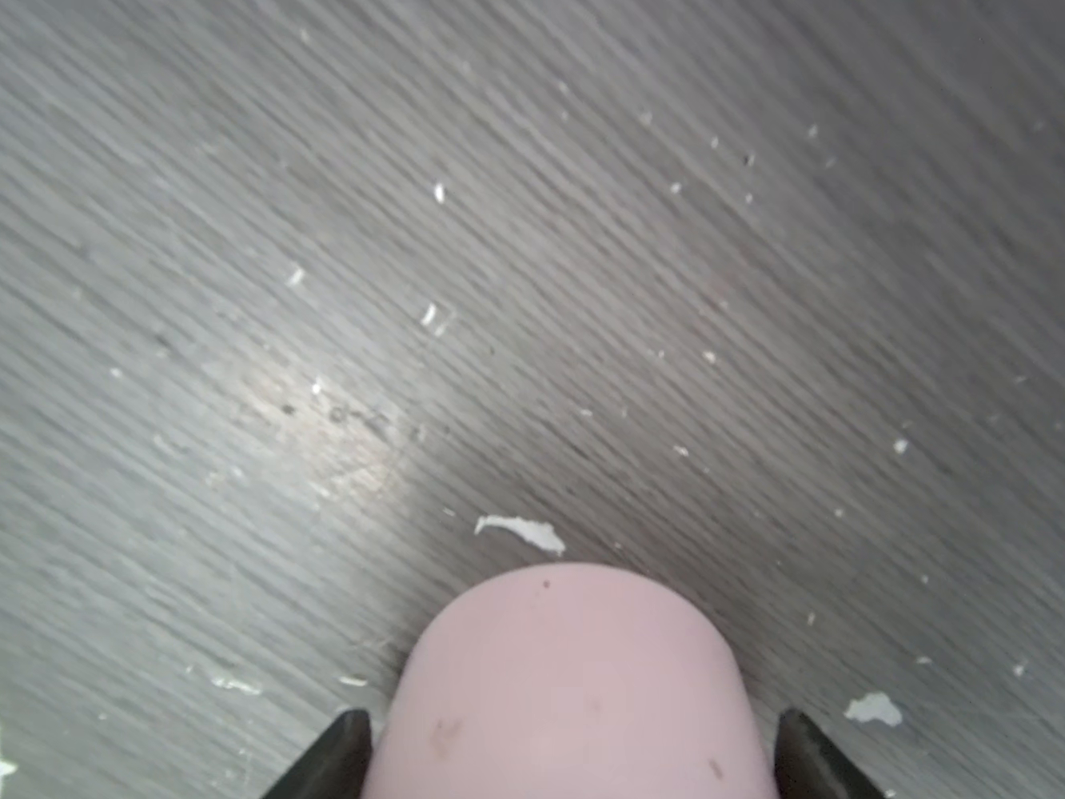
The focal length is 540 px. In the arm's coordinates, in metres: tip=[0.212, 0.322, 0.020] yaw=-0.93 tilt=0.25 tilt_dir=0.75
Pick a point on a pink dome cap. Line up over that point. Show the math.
Pink dome cap: pixel (573, 644)
Where the gripper would land: (585, 703)
Error right in the image: about -0.002 m
Error up in the image: about 0.024 m
Image right, in the arm's axes = (cos(yaw), sin(yaw)) = (cos(-0.93), sin(-0.93)) = (0.598, -0.802)
Image up, in the arm's axes = (-sin(yaw), cos(yaw)) = (0.802, 0.598)
Move = error right * image right + error up * image up = -0.002 * (0.598, -0.802) + 0.024 * (0.802, 0.598) = (0.018, 0.016) m
New position = tip + move = (0.212, 0.322) + (0.018, 0.016) = (0.230, 0.338) m
Length of the move = sqrt(0.018^2 + 0.016^2) = 0.024 m
Lined up to begin with (within 0.02 m)? 0.024 >= 0.02, so no
